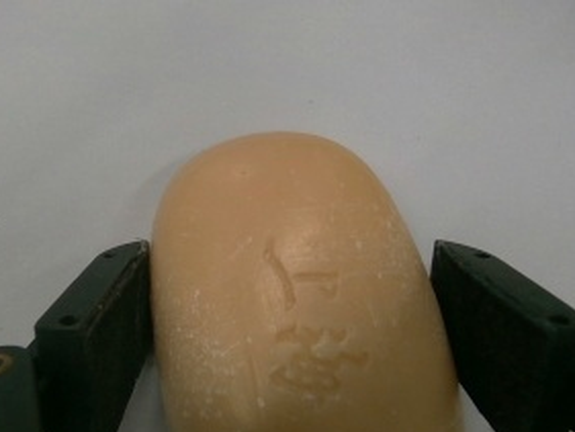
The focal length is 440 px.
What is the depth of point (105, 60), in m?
0.130
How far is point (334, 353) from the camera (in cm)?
6.6
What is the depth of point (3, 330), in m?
0.102
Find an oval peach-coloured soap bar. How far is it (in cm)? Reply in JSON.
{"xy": [305, 355], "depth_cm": 6.6}
